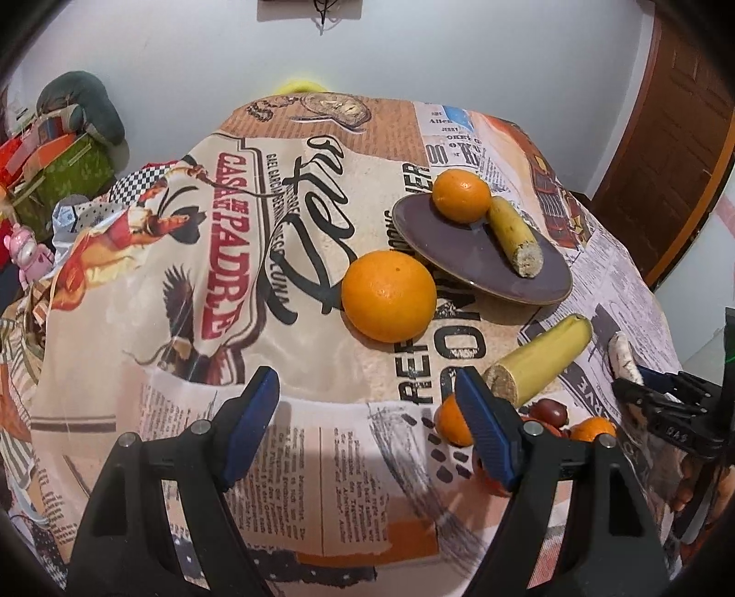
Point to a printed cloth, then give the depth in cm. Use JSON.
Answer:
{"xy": [206, 275], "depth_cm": 19.0}

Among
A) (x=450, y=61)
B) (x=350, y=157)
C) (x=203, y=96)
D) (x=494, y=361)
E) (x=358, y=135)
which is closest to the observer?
(x=494, y=361)

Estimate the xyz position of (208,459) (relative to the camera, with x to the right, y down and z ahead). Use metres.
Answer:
(-0.045, 0.047, 0.061)

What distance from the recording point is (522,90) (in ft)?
3.343

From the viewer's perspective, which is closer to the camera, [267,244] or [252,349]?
[252,349]

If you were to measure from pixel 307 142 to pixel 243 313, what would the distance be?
0.876ft

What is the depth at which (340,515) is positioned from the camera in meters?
0.111

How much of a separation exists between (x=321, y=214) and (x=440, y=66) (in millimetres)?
1221

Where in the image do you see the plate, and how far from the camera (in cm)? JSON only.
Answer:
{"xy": [464, 261], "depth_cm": 23.8}

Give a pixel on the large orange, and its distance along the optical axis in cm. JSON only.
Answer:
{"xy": [388, 296], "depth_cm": 16.8}

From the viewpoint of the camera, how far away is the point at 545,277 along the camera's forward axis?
238 mm

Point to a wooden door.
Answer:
[679,137]

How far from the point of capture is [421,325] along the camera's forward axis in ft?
0.585

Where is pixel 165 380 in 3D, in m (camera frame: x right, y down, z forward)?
(-0.135, 0.056, 0.146)

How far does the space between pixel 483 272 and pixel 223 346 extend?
0.214 meters

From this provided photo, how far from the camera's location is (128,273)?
15.9cm

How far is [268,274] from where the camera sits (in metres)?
0.194

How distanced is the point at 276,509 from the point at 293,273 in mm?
161

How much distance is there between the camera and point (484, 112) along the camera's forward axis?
44.52 inches

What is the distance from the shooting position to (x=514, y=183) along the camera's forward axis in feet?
1.195

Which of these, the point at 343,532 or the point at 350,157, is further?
the point at 350,157
